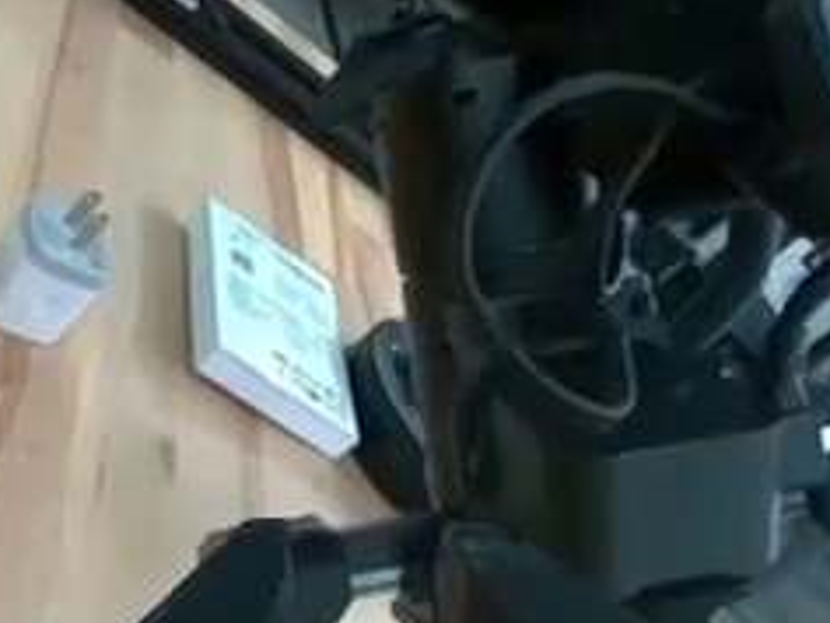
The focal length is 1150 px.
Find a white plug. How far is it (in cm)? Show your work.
Pixel: (40, 281)
Endpoints: (1, 327), (99, 204)
Span in the image = √((99 - 1)² + (327 - 204)²) = 157 px
True span ≈ 5.5 cm
Distance = focal length × true span / span in the image = 1150 × 5.5 / 157 = 40.3 cm
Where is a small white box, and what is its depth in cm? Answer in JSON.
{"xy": [264, 302], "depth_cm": 51.3}
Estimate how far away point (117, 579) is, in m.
0.365
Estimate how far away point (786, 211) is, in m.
0.227
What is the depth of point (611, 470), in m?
0.225
